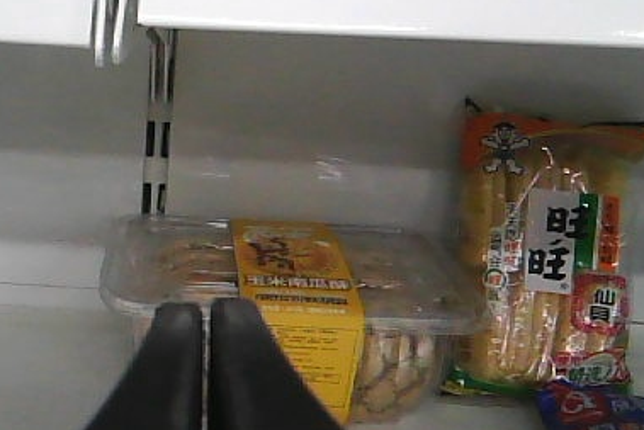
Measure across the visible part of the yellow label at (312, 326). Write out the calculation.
True span ≈ 14.9 cm
Endpoints: (270, 221), (347, 413)
Span in pixels = √((347 - 270)² + (413 - 221)²) = 207 px
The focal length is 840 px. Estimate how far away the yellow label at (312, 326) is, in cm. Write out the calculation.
Depth = focal length · true span / span in pixels = 840 · 14.9 / 207 = 60.5 cm
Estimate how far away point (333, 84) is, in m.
0.625
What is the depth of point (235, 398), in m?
0.090
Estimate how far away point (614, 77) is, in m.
0.622
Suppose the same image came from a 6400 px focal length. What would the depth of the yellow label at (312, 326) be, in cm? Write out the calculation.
Depth = focal length · true span / span in pixels = 6400 · 14.9 / 207 = 460.7 cm
